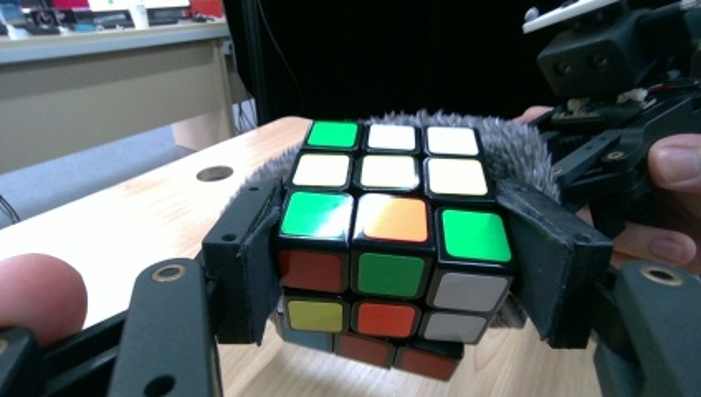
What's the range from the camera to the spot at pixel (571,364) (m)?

0.238 meters.

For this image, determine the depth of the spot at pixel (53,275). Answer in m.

0.070 meters.

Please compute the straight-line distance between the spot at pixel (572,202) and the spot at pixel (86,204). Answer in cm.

48.7 centimeters.

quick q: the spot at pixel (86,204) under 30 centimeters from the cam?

No.

